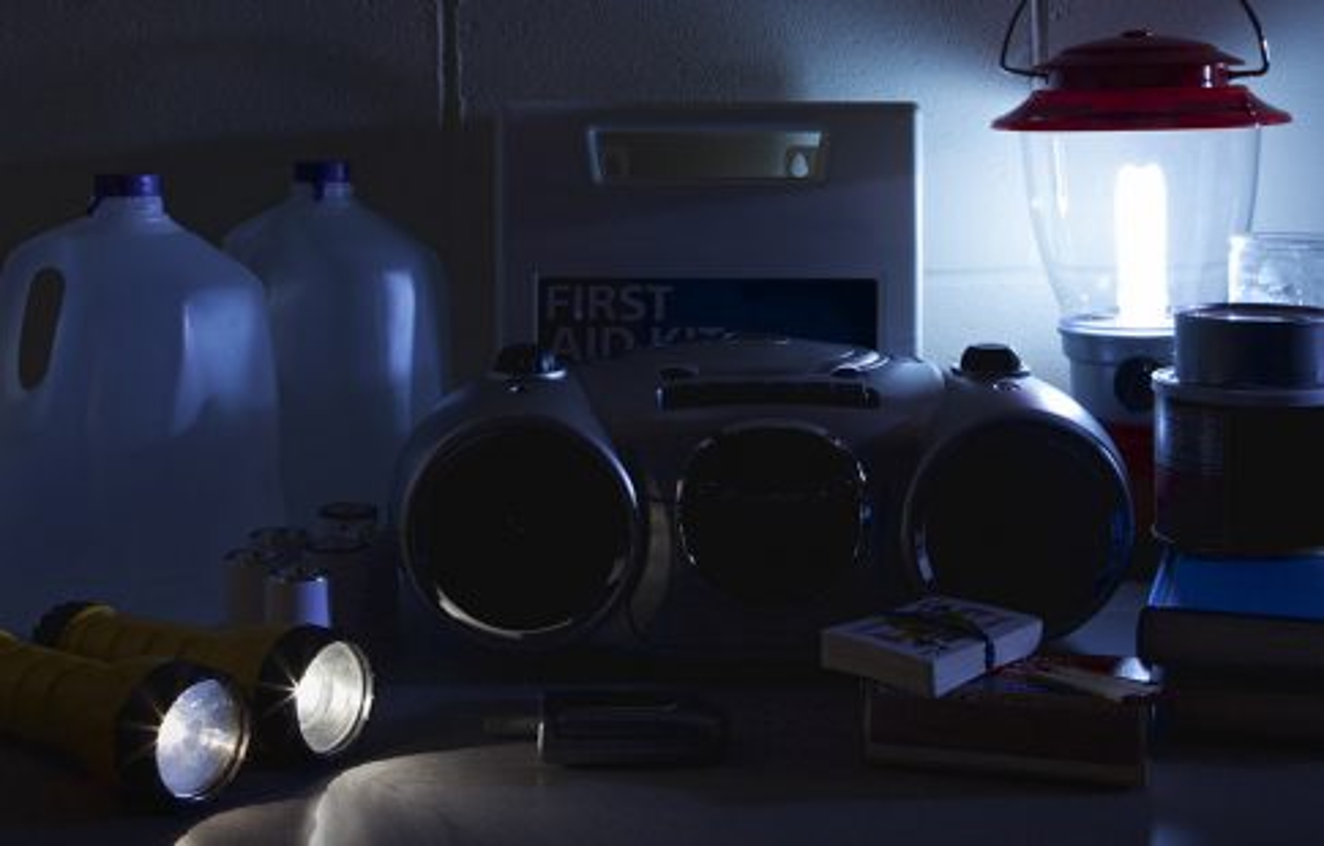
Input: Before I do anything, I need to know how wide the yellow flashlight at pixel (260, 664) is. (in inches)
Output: 2.4 in
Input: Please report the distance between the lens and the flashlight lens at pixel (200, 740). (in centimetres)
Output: 135.2 cm
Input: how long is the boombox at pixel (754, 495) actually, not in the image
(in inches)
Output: 14.9 in
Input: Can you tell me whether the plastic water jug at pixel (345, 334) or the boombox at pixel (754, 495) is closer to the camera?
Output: The boombox
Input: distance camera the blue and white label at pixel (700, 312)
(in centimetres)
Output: 178.8 cm
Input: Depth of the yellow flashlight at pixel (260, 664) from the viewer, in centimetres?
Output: 138.7 cm
